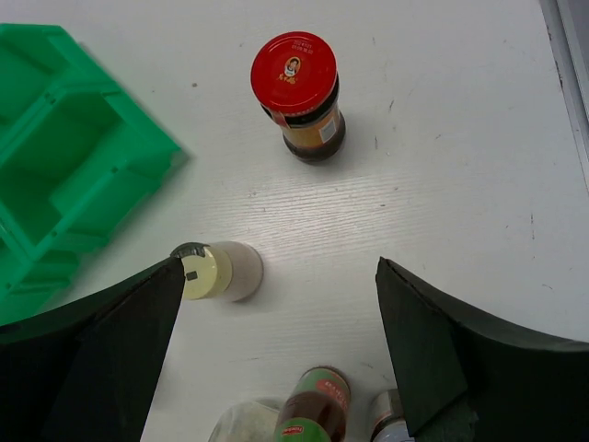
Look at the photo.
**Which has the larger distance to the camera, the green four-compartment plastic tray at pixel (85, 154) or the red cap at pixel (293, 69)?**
the green four-compartment plastic tray

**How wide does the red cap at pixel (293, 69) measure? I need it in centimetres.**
~6.4 centimetres

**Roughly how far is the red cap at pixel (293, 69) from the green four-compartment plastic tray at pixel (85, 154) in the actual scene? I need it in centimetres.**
~31.8 centimetres

